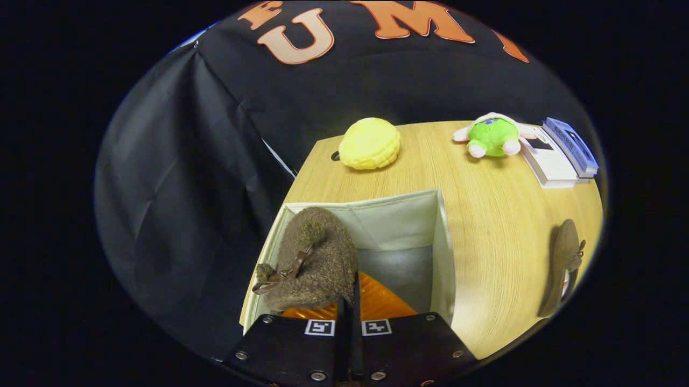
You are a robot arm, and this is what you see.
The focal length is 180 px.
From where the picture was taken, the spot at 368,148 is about 38.0 cm away.
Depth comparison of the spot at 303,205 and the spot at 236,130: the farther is the spot at 236,130.
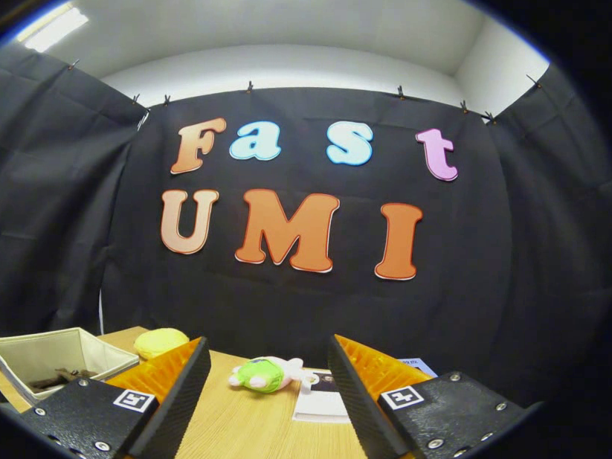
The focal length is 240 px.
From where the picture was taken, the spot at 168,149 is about 103.4 cm away.
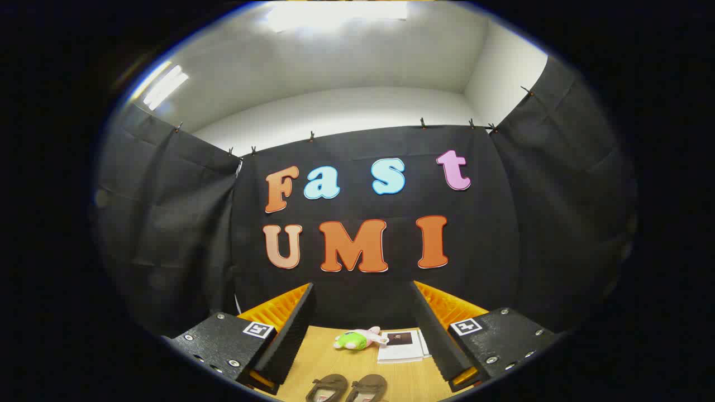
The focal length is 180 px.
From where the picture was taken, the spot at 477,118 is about 173.4 cm away.
